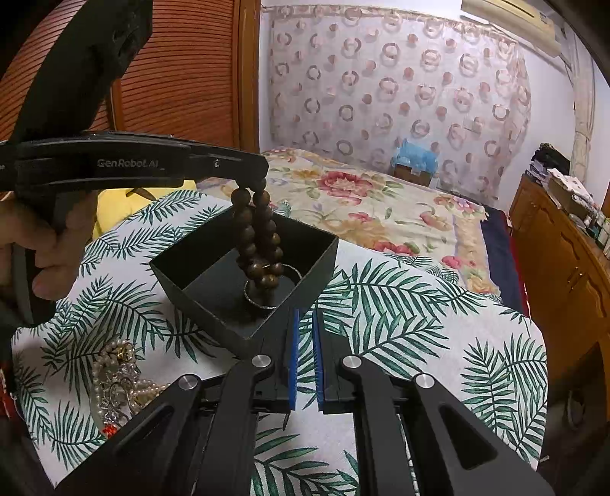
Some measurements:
**Question:** Tell me: point (139, 109) or point (214, 235), which is nearer the camera?
**Answer:** Point (214, 235)

**Question:** Which is nearer to the camera, would you say: point (486, 360) or point (368, 99)?
**Answer:** Point (486, 360)

**Question:** How far off is point (486, 215) from whoever took this picture?
**Answer:** ~96.7 cm

**Question:** quick q: point (210, 397) farther from cam than point (447, 163)?
**Answer:** Nope

**Question:** So how far is point (139, 109) from point (486, 215)?
**Answer:** ~169.8 cm

**Question:** If you stretched a string from point (486, 360) straight to point (210, 397), how long would it be?
**Answer:** ~24.4 cm

